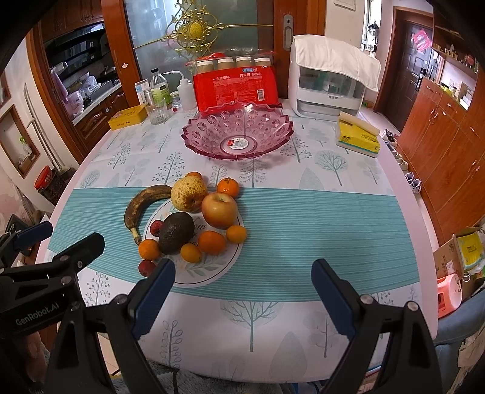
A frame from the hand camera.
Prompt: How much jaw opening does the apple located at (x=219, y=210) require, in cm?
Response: 6.4

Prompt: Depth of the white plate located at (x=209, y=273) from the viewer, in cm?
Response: 29.7

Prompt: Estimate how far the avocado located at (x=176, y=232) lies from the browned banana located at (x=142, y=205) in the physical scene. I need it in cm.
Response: 13.5

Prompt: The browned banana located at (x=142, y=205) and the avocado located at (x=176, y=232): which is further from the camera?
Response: browned banana

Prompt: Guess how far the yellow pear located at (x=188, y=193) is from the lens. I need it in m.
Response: 0.322

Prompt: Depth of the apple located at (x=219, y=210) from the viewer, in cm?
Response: 30.4

